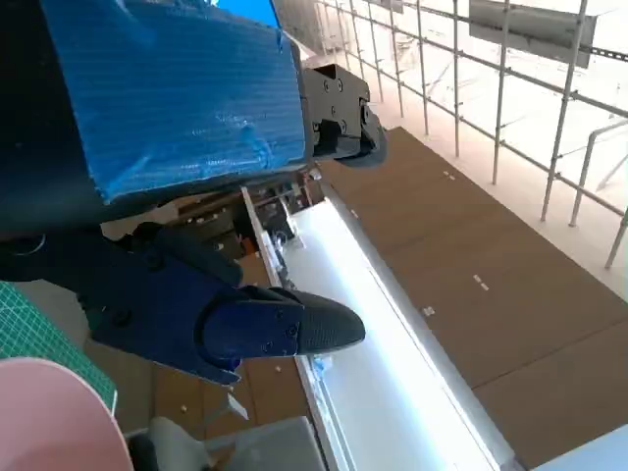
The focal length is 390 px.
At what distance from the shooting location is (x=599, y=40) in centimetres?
221.1

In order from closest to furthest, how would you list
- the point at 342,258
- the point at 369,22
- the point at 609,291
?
the point at 609,291 < the point at 342,258 < the point at 369,22

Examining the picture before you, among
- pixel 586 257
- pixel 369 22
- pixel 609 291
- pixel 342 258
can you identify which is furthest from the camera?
pixel 369 22

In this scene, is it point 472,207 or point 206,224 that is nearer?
point 472,207

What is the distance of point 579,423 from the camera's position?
156.8 centimetres

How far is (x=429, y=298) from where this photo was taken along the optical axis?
7.255 feet

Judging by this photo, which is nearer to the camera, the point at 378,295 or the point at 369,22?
the point at 378,295

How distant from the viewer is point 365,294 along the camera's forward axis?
280.4cm

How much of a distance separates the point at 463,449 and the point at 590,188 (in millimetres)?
2066

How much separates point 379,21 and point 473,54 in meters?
1.63

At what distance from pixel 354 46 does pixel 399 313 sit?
13.536 feet

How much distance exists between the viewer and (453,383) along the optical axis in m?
1.94

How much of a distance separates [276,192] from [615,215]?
115.87 inches

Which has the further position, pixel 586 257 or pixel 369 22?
pixel 369 22

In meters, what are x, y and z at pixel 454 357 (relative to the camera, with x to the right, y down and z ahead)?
(0.711, 0.599, 1.918)

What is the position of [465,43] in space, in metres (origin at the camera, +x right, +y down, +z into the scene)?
(1.347, -1.714, 3.364)

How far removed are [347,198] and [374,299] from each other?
2.790 ft

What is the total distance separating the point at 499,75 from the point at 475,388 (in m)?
2.52

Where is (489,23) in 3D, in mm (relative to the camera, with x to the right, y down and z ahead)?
(1347, -1643, 2911)

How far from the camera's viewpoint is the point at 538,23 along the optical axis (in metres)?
2.49

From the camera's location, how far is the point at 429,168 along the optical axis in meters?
3.11

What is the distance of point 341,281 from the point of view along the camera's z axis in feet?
9.70

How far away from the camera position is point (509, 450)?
159.7cm
